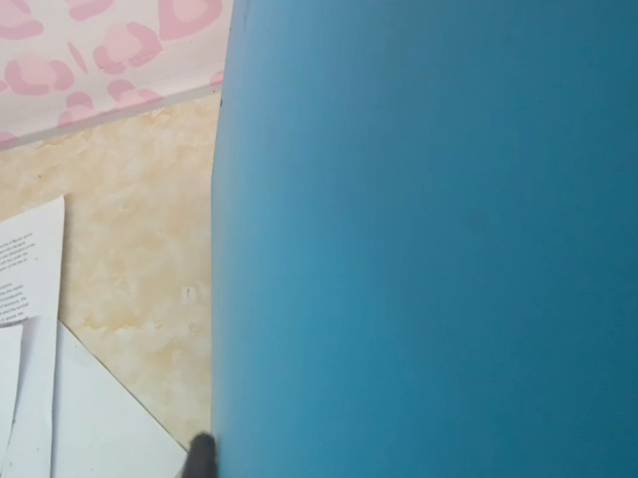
Report the depth difference of point [217, 56] with respect to point [79, 200].
(1) 1 cm
(2) 4 cm
(3) 6 cm
(4) 2 cm
Answer:
(3) 6 cm
Where along the depth axis is point [126, 53], counting from the camera?
(1) 42 cm
(2) 83 cm
Answer:
(1) 42 cm
Point [49, 234] is how far from point [126, 53]?
(1) 5 cm
(2) 10 cm
(3) 20 cm
(4) 2 cm
Answer:
(3) 20 cm
In the actual world, point [204, 172] is how far from point [79, 200]?
(1) 13 cm
(2) 22 cm
Answer:
(1) 13 cm
what depth is point [49, 234] at
(1) 77 cm
(2) 36 cm
(3) 162 cm
(4) 17 cm
Answer:
(2) 36 cm
How far off is point [204, 172] from whoever took this picture?
(1) 39 cm
(2) 126 cm
(3) 70 cm
Answer:
(1) 39 cm
